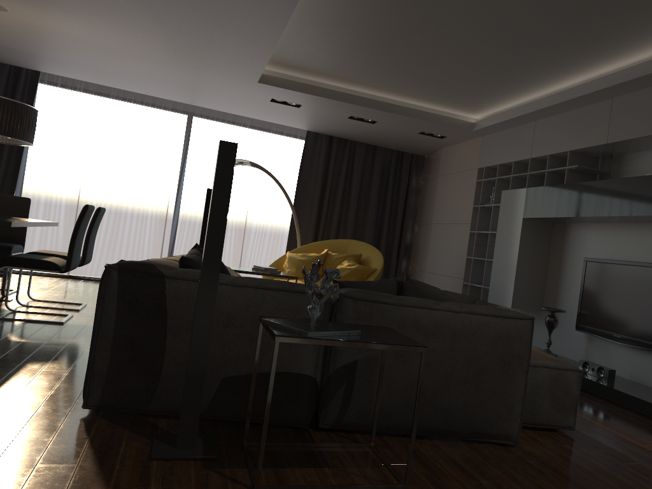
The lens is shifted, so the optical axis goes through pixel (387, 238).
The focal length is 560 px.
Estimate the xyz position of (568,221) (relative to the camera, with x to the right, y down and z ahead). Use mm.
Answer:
(1807, -177, 5600)

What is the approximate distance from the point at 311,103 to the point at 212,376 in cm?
452

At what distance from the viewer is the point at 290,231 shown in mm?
8205

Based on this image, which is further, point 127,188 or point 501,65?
point 127,188

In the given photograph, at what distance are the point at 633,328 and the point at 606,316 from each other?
0.33m

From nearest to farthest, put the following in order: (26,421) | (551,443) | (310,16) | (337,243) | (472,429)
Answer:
(26,421) < (472,429) < (551,443) < (310,16) < (337,243)

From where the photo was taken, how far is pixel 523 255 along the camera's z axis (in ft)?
19.5

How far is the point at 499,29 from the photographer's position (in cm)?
423

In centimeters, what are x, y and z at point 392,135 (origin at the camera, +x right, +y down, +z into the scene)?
(7, -142, 767)

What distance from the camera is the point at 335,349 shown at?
8.93 feet

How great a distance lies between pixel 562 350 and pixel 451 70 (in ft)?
9.73

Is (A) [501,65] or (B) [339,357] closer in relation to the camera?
(B) [339,357]

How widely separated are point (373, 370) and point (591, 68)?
11.3ft

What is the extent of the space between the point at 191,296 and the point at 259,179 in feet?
19.7

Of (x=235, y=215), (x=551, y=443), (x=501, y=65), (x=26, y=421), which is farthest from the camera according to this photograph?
(x=235, y=215)

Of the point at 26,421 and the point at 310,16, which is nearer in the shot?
the point at 26,421

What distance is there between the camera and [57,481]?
1879mm

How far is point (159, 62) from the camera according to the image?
18.6ft

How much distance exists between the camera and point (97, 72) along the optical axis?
6.44 m

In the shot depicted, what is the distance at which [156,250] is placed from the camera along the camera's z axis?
307 inches

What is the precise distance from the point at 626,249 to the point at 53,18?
536 cm

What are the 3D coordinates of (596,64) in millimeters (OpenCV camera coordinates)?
(1739, -1451, 4663)

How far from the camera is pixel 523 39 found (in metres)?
4.35
